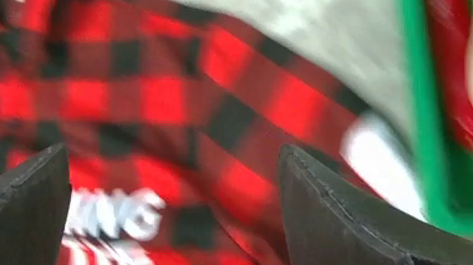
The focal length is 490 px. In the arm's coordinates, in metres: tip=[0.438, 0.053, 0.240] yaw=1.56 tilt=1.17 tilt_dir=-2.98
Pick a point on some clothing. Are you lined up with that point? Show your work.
Clothing: at (142, 111)
Spot straight below the gripper: (303, 197)
Offset right in the image ≈ -0.126 m
Offset up in the image ≈ 0.071 m
Image right, in the arm's axes = (cos(yaw), sin(yaw)) = (cos(1.56), sin(1.56)) = (0.011, 1.000)
Image up, in the arm's axes = (-sin(yaw), cos(yaw)) = (-1.000, 0.011)
Move = offset right · image right + offset up · image up = -0.126 · (0.011, 1.000) + 0.071 · (-1.000, 0.011) = (-0.072, -0.125) m
Goal = tip + move = (0.438, 0.053) + (-0.072, -0.125) = (0.366, -0.072) m
Length of the move = √((-0.072)² + (-0.125)²) = 0.144 m
Lined up (within 0.02 m)? 0.144 ≥ 0.02, so no
